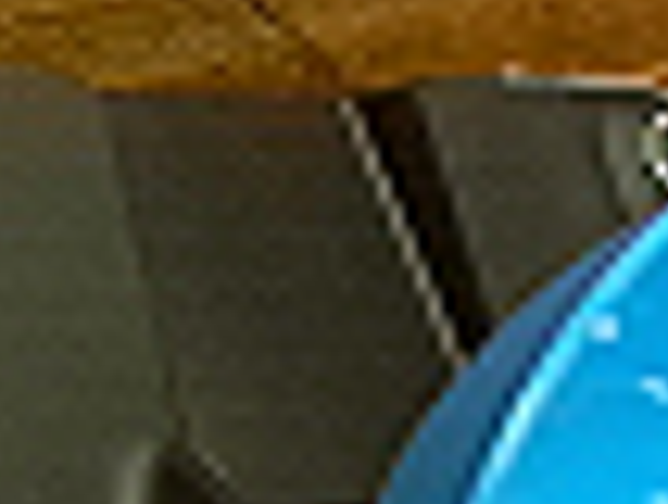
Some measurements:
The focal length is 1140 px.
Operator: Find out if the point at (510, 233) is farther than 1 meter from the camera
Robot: no
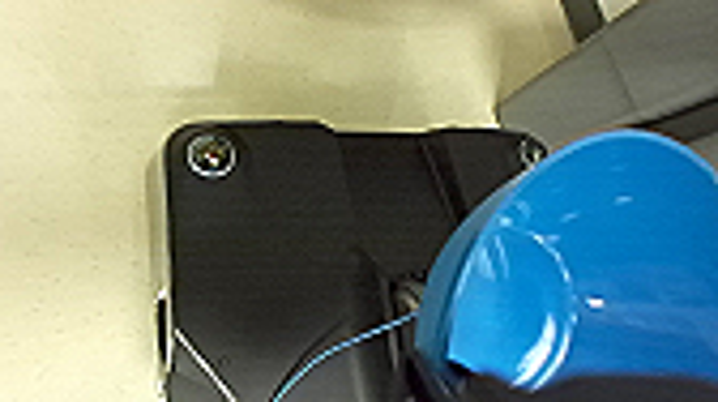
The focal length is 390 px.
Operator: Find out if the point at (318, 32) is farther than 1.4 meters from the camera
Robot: no
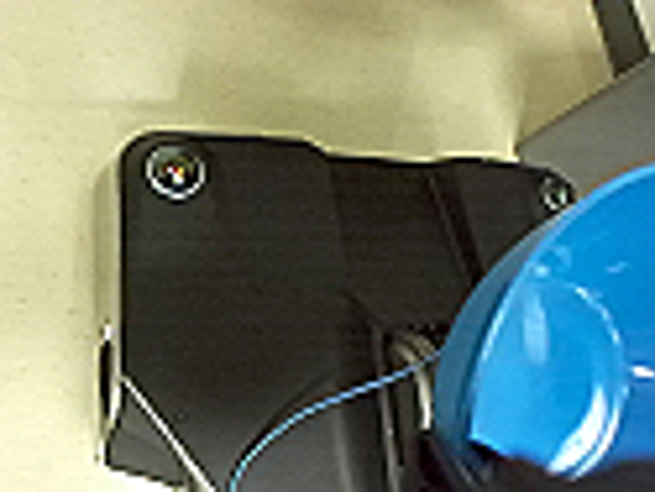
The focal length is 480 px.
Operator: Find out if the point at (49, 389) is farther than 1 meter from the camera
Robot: no
